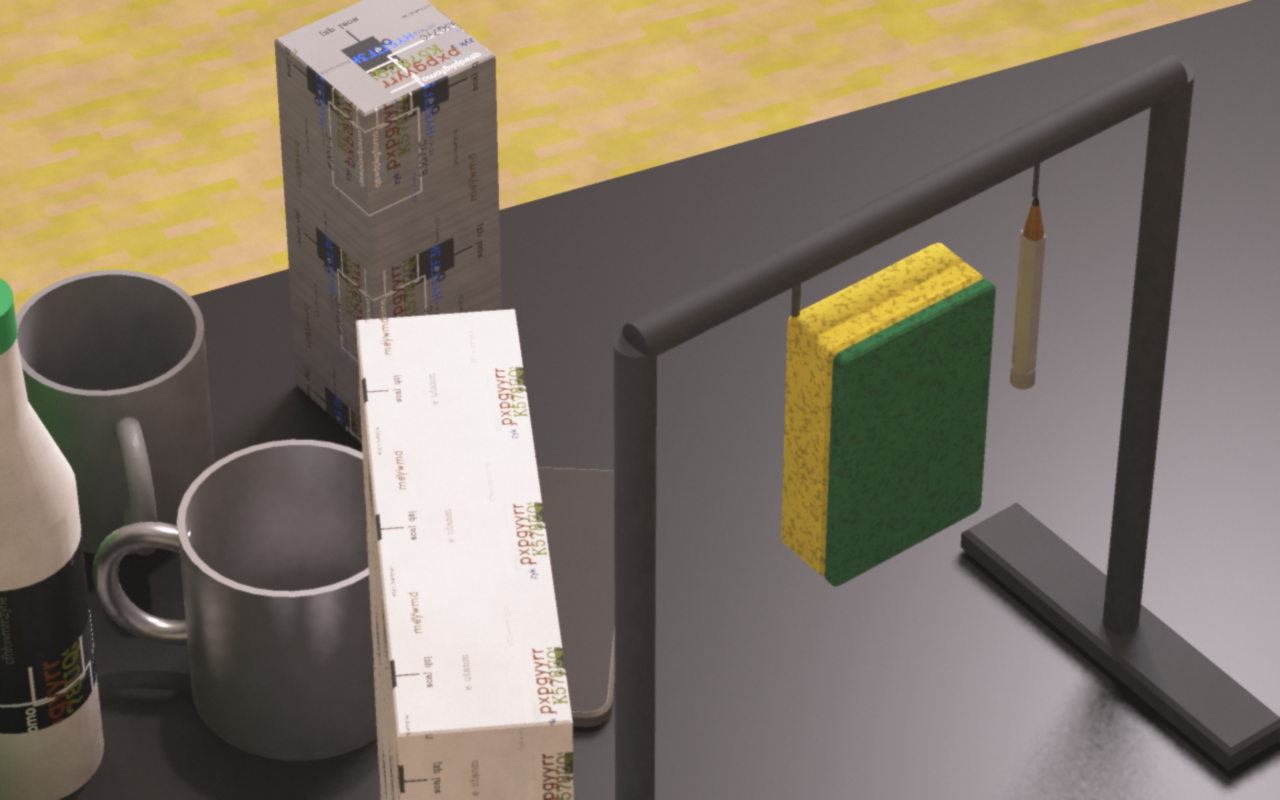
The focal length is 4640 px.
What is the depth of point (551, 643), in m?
1.45
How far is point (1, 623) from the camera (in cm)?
172.6
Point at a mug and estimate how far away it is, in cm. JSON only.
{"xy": [262, 640], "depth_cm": 176.9}
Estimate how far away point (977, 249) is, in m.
2.04
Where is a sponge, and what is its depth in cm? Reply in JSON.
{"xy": [886, 413], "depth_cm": 161.8}
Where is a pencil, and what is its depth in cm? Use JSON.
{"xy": [1028, 300], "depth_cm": 168.4}
